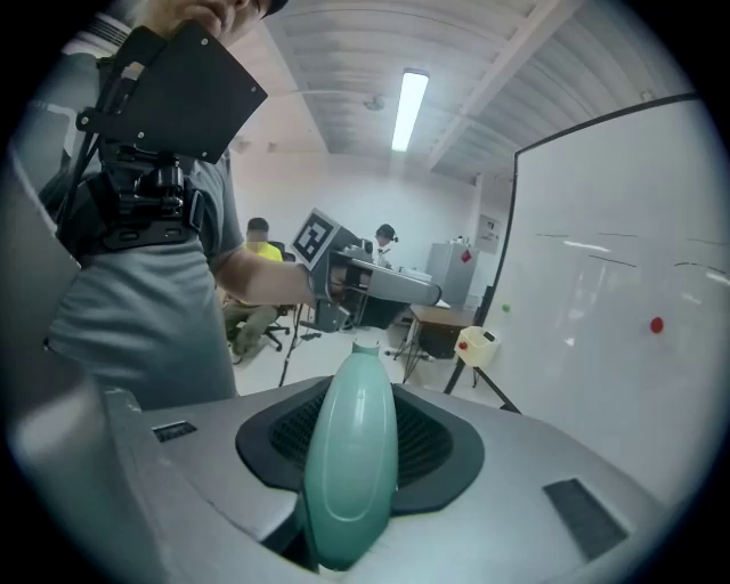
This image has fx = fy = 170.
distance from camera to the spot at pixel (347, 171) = 2969 millimeters
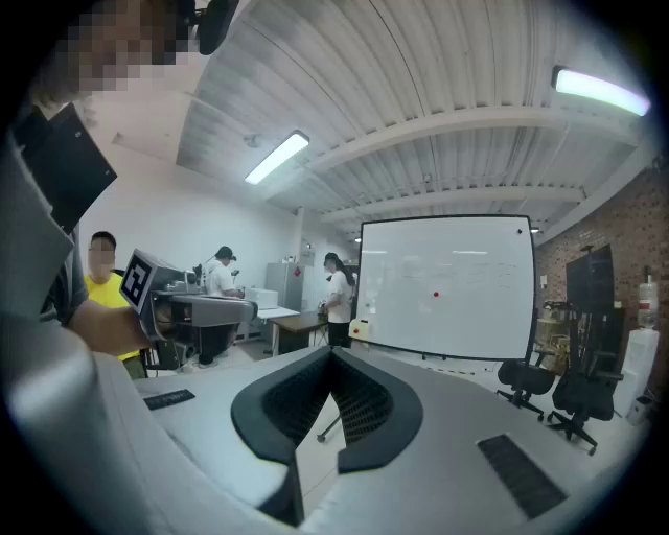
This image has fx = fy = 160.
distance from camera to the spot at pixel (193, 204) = 2220 millimeters
